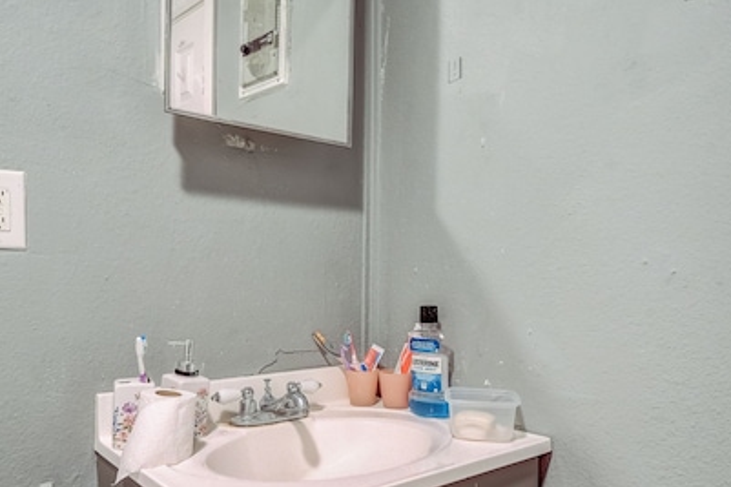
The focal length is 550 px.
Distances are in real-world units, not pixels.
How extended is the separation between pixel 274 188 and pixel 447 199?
0.34 meters

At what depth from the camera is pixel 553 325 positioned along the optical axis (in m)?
0.91

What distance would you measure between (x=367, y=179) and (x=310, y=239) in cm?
21

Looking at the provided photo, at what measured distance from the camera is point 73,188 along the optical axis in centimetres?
84

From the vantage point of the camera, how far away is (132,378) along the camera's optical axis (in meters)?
0.87

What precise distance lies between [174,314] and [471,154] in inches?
24.0

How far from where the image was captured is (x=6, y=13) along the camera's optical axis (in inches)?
31.7

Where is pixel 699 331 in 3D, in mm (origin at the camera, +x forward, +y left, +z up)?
(763, -438, -120)

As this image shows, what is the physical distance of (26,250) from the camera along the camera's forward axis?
2.60ft

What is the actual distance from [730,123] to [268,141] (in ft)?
2.38

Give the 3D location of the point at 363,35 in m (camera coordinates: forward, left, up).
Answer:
(1.27, 0.01, 0.45)

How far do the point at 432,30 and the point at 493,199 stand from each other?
1.23 ft

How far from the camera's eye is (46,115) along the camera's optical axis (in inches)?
32.6

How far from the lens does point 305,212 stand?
1.13 meters

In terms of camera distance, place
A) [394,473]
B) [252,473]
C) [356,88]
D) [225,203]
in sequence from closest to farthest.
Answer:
[394,473] → [252,473] → [225,203] → [356,88]

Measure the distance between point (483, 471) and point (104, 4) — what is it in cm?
93

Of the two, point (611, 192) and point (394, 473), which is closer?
point (394, 473)

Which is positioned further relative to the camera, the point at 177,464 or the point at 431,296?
the point at 431,296

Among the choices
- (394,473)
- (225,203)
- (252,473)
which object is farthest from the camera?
(225,203)

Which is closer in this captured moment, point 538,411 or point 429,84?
point 538,411

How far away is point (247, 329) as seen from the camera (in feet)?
3.38

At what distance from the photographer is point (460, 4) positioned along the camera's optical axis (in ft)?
3.61

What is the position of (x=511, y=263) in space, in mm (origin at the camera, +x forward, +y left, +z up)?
(974, -246, -39)
